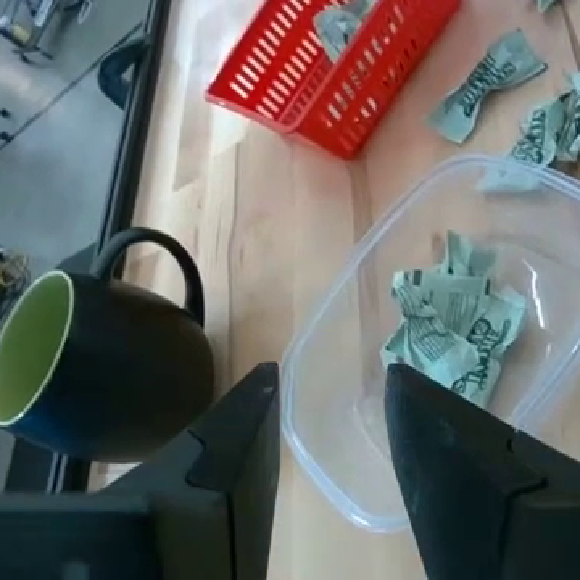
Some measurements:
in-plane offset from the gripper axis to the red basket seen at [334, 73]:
Right 0.014 meters, up 0.072 meters.
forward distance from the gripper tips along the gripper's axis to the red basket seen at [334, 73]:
0.203 meters.
